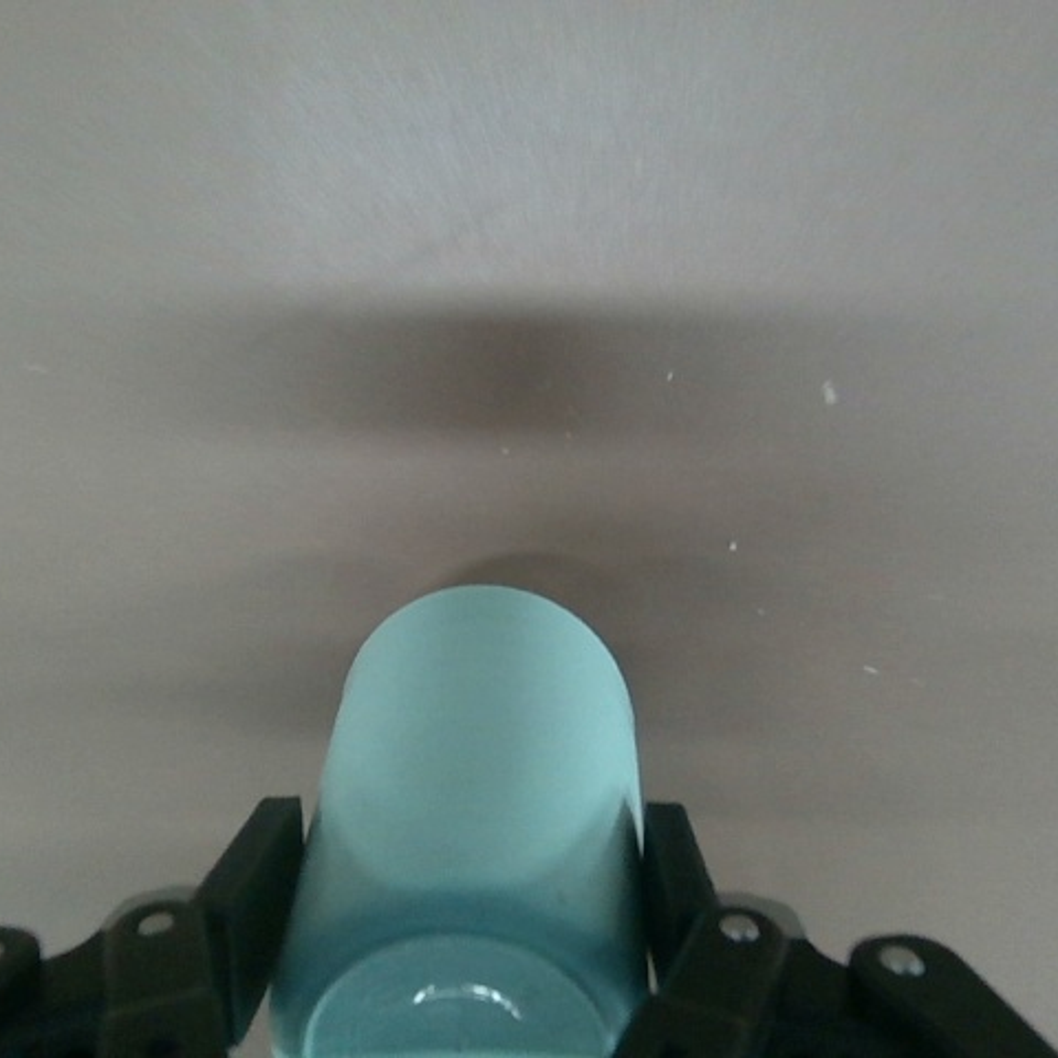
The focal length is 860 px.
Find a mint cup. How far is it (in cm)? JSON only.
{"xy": [468, 915], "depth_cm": 11.4}
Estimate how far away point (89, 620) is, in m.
0.234
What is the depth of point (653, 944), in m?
0.130
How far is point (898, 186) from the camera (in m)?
0.198
